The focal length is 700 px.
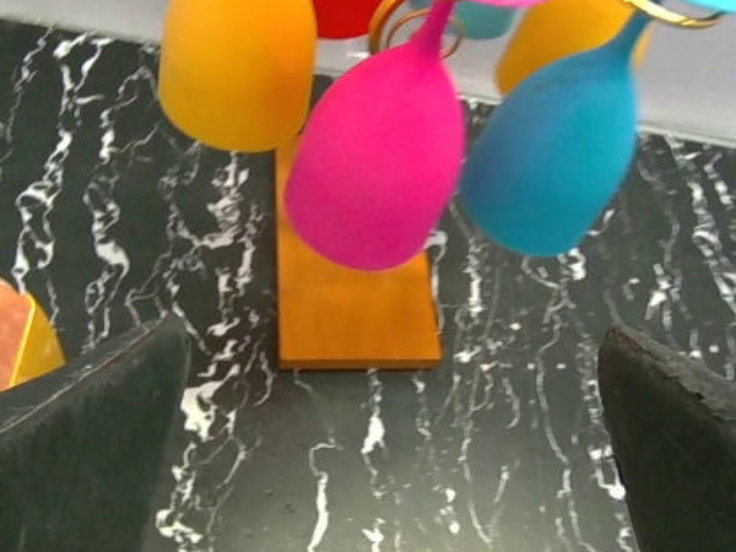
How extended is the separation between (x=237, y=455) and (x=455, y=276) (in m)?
0.230

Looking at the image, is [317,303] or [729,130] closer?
[317,303]

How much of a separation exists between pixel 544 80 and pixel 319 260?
256 mm

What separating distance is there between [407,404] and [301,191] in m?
0.233

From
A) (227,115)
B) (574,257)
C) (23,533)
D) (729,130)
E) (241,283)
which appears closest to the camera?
(23,533)

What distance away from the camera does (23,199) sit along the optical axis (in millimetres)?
542

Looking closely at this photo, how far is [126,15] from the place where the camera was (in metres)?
0.642

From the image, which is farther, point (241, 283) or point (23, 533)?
point (241, 283)

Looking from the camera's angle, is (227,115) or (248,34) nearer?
(248,34)

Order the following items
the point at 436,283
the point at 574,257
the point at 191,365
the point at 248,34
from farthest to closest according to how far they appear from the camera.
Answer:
1. the point at 574,257
2. the point at 436,283
3. the point at 191,365
4. the point at 248,34

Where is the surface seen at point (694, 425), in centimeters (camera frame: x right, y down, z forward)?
(4.8, 2.2, 9.9)

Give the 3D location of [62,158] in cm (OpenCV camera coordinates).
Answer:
(-24.7, -9.6, 56.8)

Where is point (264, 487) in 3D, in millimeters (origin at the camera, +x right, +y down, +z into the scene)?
(-68, 141, 469)

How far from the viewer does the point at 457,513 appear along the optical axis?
0.485 m

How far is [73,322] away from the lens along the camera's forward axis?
50.0 centimetres

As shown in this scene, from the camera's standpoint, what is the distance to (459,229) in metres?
0.612

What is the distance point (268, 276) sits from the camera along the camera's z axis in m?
0.550

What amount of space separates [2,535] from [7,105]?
587 mm

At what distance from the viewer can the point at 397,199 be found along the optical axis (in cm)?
31.4

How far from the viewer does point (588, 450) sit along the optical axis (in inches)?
20.79

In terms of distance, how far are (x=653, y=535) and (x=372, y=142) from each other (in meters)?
0.216

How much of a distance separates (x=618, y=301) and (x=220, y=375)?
1.141 ft

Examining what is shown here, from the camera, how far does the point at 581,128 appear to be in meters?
0.326
